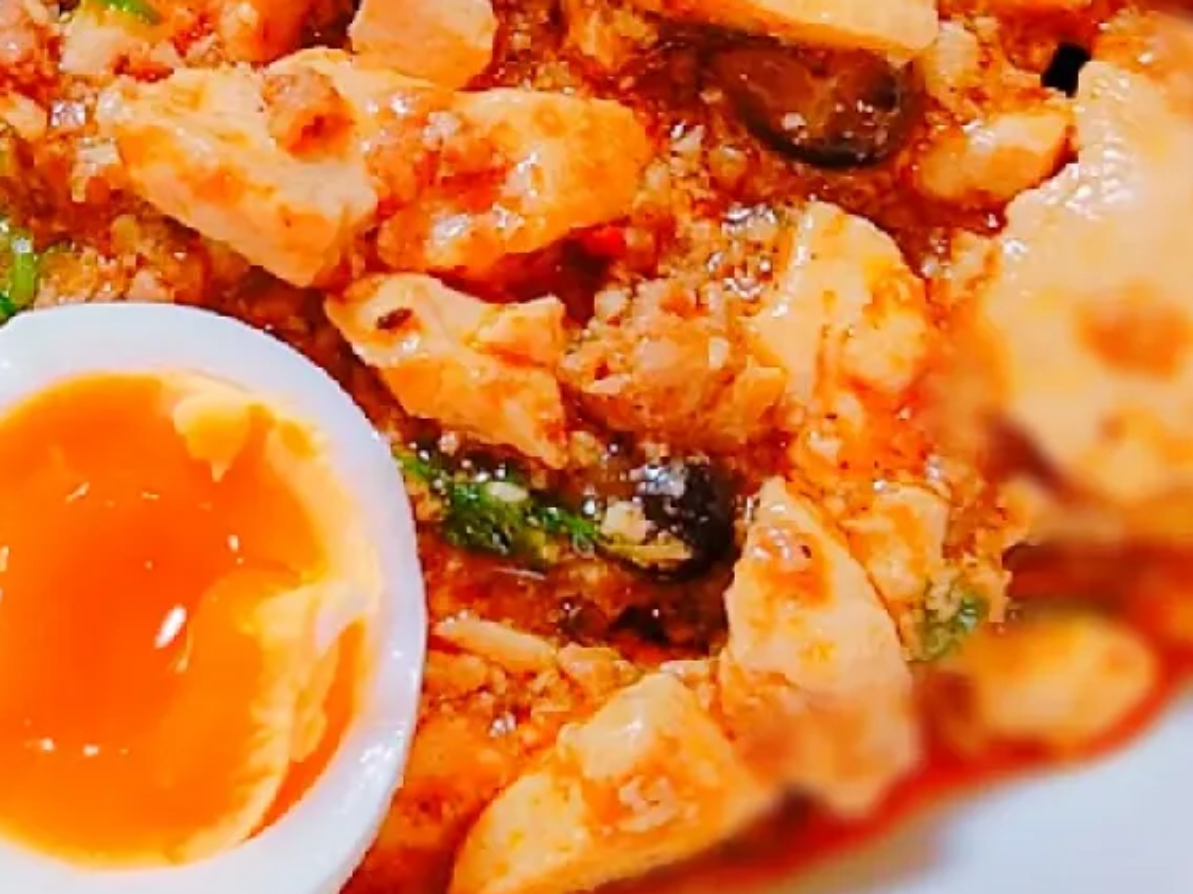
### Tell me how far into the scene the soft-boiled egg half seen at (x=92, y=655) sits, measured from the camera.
0.221 m

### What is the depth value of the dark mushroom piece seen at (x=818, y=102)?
0.240 m

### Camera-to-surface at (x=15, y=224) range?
0.254 m

